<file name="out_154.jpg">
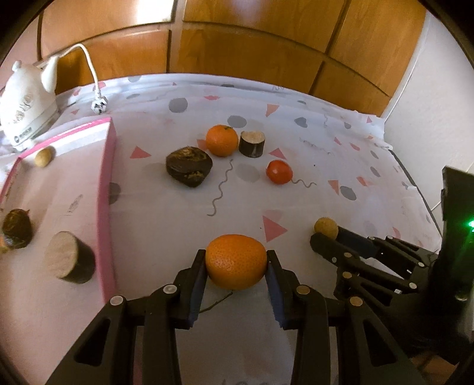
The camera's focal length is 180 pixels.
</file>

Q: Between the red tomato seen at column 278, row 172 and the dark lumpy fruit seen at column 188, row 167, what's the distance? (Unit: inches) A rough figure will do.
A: 4
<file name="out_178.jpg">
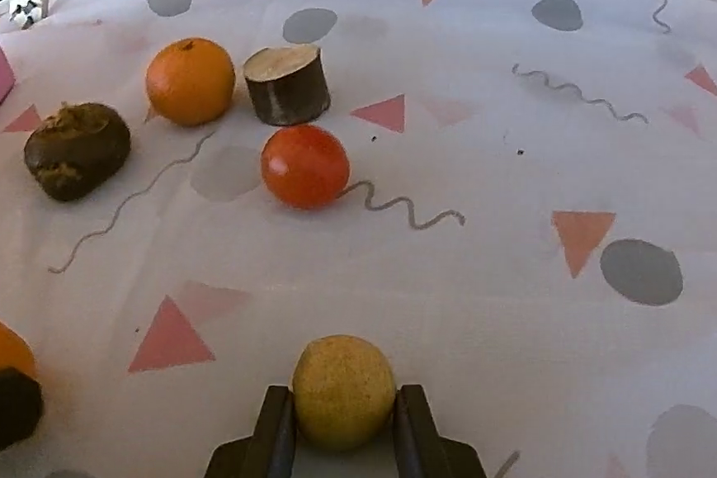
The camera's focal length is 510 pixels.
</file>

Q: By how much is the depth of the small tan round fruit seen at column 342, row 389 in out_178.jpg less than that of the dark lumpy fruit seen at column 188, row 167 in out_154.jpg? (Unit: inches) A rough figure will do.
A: 2
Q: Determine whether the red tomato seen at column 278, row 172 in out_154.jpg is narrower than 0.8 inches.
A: nope
